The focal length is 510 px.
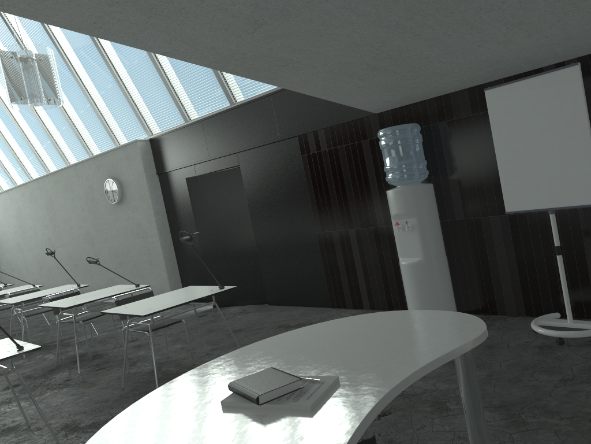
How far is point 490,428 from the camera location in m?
2.63

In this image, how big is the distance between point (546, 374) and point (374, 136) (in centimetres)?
271

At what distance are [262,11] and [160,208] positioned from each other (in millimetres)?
5361

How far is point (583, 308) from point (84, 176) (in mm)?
7864

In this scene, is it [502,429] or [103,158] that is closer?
[502,429]

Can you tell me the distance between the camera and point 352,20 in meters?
2.98

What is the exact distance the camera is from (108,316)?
7.71 metres

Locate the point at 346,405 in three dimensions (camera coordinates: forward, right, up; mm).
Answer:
(1401, 140, -502)

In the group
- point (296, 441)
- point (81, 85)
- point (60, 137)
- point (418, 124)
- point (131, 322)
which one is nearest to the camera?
point (296, 441)

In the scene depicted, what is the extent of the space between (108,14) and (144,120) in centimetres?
507

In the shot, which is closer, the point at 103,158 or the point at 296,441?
the point at 296,441

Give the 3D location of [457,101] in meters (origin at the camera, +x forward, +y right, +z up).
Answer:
(4.42, 1.40, 1.04)

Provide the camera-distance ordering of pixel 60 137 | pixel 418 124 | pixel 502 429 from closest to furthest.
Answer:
1. pixel 502 429
2. pixel 418 124
3. pixel 60 137

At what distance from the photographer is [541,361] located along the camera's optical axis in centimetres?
336

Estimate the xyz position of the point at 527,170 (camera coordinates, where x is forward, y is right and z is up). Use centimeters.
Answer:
(374, 170, 38)

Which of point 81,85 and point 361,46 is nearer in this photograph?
point 361,46

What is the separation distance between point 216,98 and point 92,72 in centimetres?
256

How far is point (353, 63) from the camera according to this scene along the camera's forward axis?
3648mm

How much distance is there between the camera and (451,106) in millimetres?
4463

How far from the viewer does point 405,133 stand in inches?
172

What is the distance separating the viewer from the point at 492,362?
3.49 m

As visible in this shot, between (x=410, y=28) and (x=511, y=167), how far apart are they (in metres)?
1.38

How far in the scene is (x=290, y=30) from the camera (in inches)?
120
